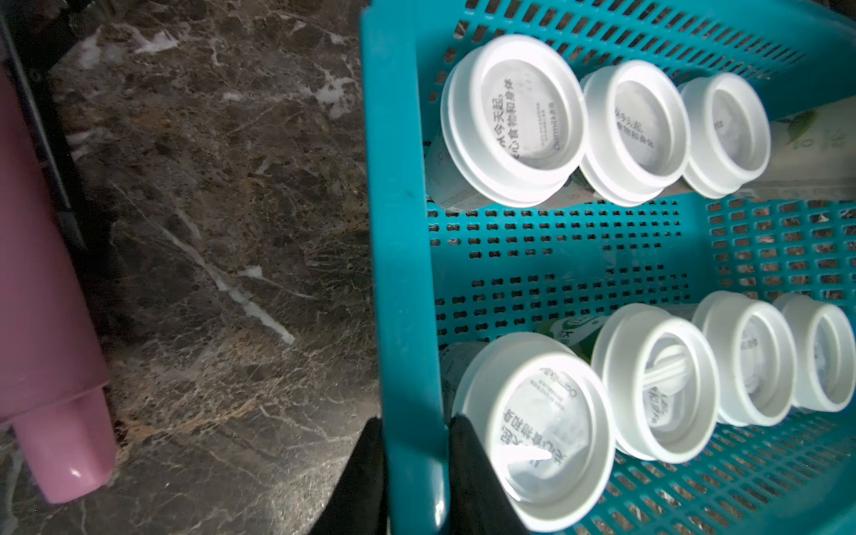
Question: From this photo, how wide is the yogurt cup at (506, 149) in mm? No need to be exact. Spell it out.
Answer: Sixty-eight millimetres

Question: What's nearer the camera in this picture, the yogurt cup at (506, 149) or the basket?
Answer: The yogurt cup

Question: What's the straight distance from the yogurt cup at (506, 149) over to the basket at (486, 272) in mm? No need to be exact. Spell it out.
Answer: Ninety-five millimetres

